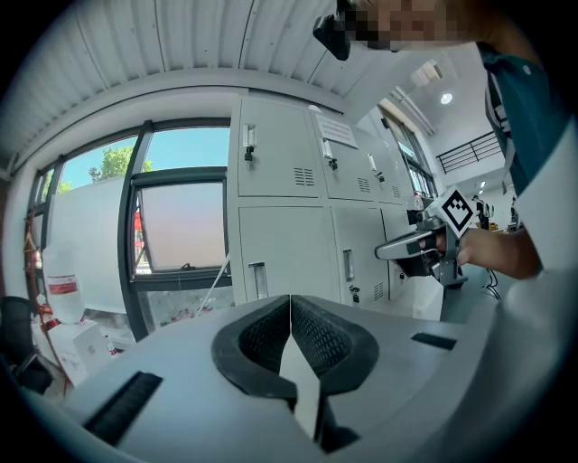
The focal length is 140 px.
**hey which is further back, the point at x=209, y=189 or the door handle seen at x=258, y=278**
the point at x=209, y=189

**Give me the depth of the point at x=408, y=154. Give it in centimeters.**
about 259.0 centimeters

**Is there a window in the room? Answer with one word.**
Yes

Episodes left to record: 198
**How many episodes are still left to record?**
There are 198 episodes left to record.

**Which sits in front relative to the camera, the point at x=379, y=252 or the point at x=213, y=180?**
the point at x=379, y=252

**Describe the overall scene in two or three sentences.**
A wide fisheye view shows a room with pale metal lockers against the wall and dark-framed windows to their left. Dark gripper jaws are in the foreground, and on the right a person in a teal sleeve holds a device with a black-and-white square marker on it. The ceiling is white and ribbed.

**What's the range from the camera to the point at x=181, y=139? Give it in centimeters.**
about 102.0 centimeters

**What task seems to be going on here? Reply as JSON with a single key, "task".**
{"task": "a person using hand-held grippers near a row of lockers; the exact goal is unclear"}

